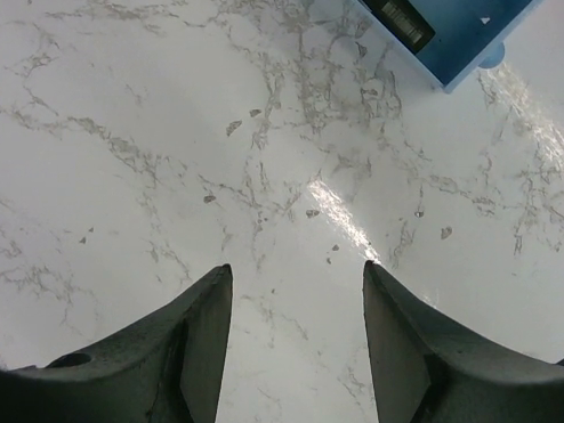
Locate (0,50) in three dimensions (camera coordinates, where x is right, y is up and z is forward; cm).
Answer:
(-23.3, 13.3, 37.9)

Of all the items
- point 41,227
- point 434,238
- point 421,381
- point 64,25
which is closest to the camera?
point 421,381

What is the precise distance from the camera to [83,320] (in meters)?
0.419

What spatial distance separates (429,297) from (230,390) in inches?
7.77

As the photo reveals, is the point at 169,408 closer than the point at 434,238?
Yes

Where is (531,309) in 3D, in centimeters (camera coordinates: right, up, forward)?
(19.4, -7.7, 33.8)

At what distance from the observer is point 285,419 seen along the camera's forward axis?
15.76 inches

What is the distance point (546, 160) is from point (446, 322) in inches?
10.91

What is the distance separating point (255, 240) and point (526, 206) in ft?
0.691

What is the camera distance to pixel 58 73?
1.225ft

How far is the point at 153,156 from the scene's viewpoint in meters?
0.372

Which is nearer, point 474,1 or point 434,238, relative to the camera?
point 474,1

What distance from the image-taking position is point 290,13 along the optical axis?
328 mm

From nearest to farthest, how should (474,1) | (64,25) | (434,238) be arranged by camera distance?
(474,1)
(434,238)
(64,25)

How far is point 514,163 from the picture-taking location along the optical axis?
0.318 metres

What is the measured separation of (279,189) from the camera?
35.7 cm

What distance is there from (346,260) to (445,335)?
275 mm

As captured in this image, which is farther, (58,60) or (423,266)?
(58,60)

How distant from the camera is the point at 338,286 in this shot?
14.35 inches

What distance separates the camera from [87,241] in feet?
1.315

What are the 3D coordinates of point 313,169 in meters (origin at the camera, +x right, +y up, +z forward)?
(0.025, 0.033, 0.348)

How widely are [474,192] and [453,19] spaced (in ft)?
0.404

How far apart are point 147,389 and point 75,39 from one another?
369 mm
